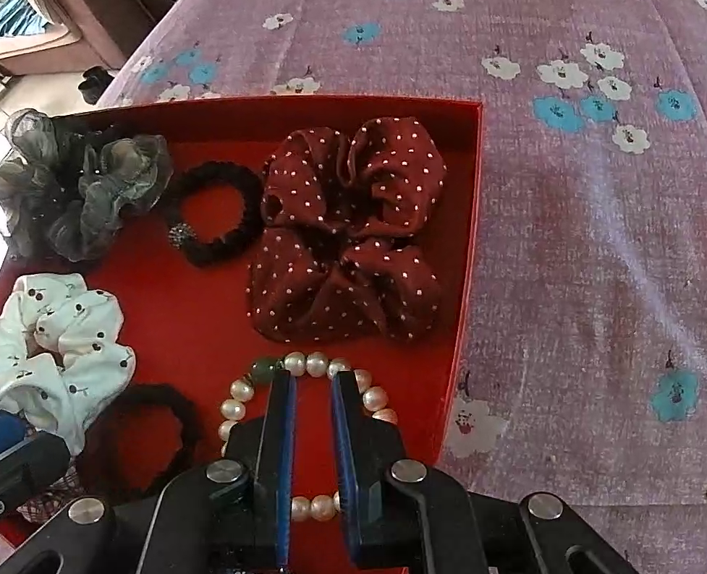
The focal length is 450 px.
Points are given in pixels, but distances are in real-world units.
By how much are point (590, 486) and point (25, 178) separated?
28.5 cm

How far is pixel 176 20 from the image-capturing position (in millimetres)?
287

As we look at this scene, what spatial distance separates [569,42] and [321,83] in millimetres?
149

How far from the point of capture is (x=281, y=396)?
0.103 metres

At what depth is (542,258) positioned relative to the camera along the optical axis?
0.561 feet

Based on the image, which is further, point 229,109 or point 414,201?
point 229,109

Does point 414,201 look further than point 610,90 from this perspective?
No

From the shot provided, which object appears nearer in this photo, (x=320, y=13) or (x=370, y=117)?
(x=370, y=117)

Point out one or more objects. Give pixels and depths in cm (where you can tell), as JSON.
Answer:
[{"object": "charm", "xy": [214, 211], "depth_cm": 20.4}, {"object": "black hair tie", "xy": [142, 442]}, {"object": "maroon dotted scrunchie", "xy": [352, 247], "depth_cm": 15.6}, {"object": "pearl bracelet", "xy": [308, 366]}, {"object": "white cherry scrunchie", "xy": [48, 348]}, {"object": "grey scrunchie", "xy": [77, 189], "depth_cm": 18.2}]

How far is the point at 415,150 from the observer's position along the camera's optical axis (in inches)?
6.30

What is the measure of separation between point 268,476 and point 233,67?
257mm

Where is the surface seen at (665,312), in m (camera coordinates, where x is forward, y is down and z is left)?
(0.151, 0.012, -0.130)

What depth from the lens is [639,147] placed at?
0.178m

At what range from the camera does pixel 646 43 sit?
19.6 cm

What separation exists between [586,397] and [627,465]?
0.033 m

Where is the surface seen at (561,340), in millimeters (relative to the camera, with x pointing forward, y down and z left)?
(159, 21, -81)

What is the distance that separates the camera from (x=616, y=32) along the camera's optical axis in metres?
0.203

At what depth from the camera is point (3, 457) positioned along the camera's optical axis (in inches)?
4.08
